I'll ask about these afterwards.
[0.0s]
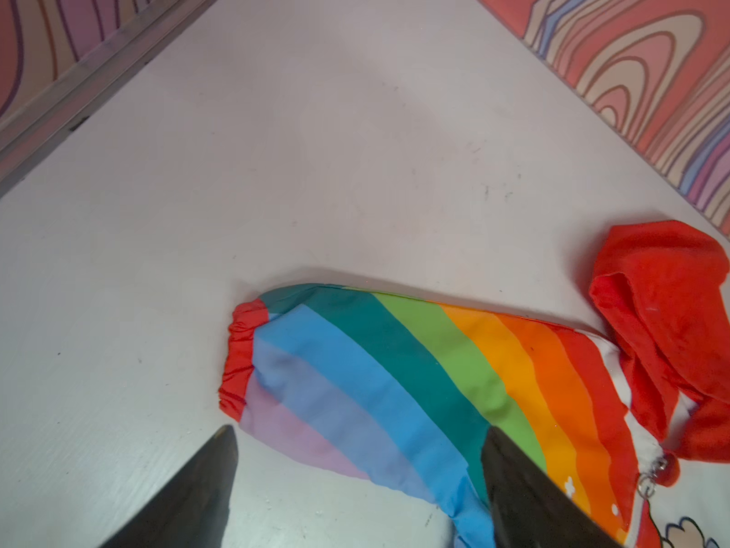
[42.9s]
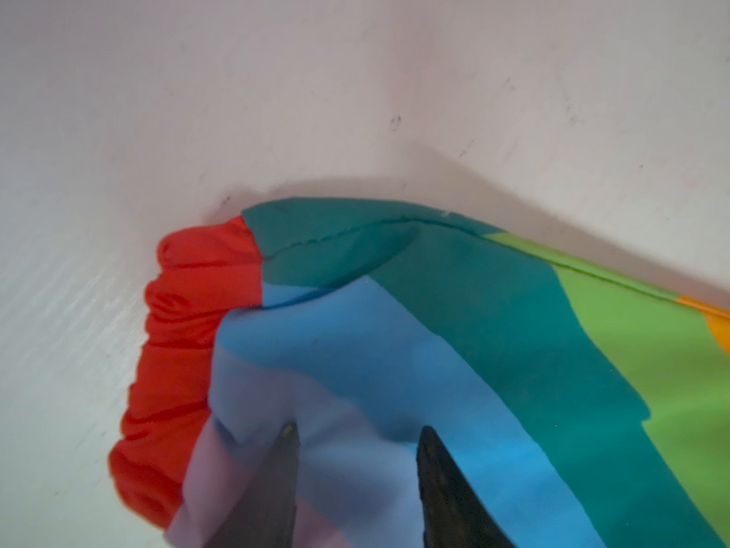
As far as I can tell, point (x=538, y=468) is 0.11 metres from the camera.
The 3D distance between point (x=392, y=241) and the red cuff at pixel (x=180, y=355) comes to 0.07 metres.
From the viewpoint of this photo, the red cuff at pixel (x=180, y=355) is 0.08 metres away.
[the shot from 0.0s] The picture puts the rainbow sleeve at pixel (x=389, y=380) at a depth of 0.24 metres.
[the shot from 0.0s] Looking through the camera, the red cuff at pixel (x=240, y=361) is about 0.22 metres away.
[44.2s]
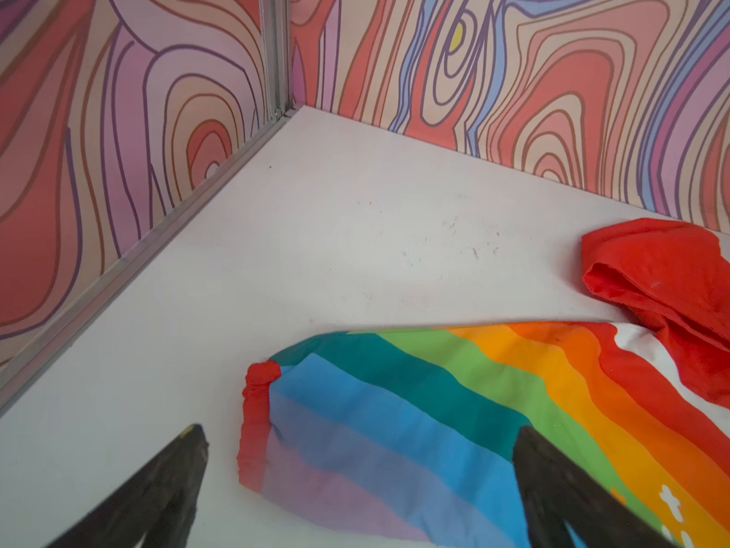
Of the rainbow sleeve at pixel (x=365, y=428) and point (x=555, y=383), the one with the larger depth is point (x=555, y=383).
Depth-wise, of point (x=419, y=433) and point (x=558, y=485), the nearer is point (x=558, y=485).
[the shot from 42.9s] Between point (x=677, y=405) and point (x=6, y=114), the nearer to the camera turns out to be point (x=6, y=114).
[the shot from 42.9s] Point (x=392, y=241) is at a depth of 0.09 metres.
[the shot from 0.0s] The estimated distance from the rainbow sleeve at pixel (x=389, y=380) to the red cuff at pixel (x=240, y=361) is 0.11 metres.
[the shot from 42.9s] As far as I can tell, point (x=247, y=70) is 0.08 metres from the camera.
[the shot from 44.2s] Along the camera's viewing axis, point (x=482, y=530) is 0.20 metres out.
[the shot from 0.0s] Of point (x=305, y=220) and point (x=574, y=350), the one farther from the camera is point (x=574, y=350).
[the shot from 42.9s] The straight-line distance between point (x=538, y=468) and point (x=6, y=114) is 0.18 metres.
